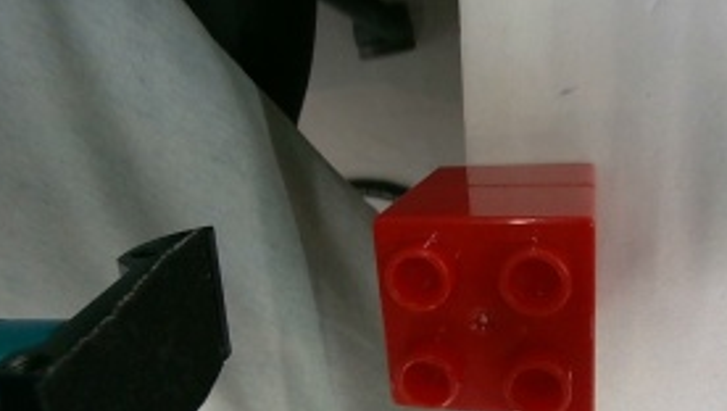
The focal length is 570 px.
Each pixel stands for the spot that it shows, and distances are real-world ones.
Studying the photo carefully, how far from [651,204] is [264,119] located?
0.573 ft

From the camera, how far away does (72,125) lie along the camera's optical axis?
0.220 m

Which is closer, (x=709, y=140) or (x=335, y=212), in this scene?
(x=709, y=140)

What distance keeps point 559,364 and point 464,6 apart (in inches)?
2.62

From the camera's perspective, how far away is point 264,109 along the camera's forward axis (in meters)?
0.248

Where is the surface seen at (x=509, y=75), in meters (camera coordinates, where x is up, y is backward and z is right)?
(0.024, -0.105, 0.028)

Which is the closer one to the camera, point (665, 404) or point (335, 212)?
point (665, 404)

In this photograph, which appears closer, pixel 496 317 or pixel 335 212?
pixel 496 317

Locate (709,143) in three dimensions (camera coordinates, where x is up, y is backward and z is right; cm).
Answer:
(1.1, -9.8, 6.3)

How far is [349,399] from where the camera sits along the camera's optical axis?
241mm

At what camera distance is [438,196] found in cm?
9.2

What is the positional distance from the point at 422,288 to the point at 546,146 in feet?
0.143

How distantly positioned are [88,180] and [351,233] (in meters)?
0.102

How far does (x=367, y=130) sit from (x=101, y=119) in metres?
0.413

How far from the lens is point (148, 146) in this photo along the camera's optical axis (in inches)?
8.91

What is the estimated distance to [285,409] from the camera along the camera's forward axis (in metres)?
0.235

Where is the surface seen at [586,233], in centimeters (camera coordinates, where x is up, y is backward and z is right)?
(-0.4, -7.2, 2.9)

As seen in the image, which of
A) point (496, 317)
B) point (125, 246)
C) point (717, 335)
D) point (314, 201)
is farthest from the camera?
point (314, 201)

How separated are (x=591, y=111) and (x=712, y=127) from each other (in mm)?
22

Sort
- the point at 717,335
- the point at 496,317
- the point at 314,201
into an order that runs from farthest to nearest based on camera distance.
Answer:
1. the point at 314,201
2. the point at 717,335
3. the point at 496,317

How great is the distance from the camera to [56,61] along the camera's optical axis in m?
0.218

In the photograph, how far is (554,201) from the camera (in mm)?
83

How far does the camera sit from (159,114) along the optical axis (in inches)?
8.94
